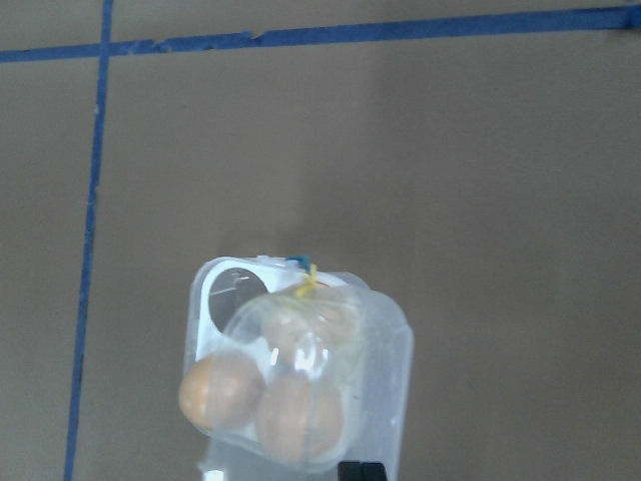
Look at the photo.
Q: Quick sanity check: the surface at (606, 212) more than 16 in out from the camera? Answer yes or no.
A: No
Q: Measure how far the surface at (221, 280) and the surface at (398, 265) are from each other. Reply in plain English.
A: 4.0 in or so.
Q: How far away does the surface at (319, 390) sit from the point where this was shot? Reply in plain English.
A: About 7.8 in from the camera.
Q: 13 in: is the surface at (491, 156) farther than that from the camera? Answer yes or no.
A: No
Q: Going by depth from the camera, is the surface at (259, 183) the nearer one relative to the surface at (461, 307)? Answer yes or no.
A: No
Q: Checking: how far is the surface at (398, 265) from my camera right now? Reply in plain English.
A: Roughly 10.1 in from the viewpoint.
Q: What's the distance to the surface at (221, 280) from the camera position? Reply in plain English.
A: Its depth is about 10.6 in.
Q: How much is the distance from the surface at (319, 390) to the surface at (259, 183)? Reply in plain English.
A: Looks like 5.6 in.
